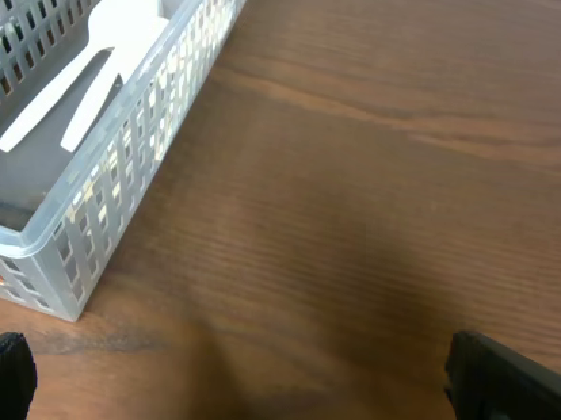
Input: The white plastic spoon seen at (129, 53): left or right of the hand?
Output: left
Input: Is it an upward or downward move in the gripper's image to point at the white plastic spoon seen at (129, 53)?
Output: up
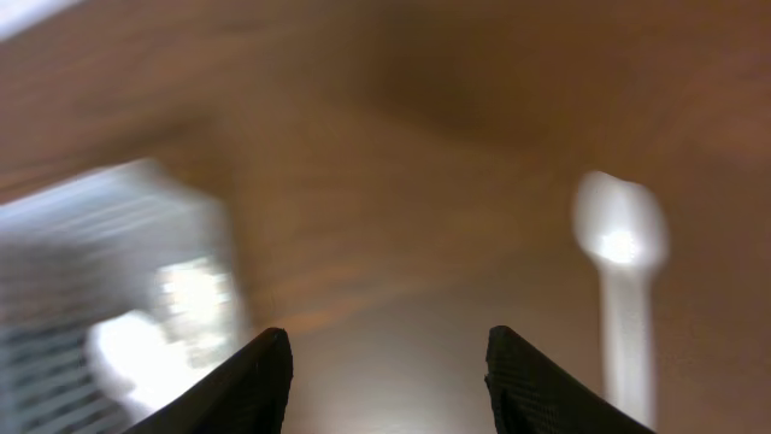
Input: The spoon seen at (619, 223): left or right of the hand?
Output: right
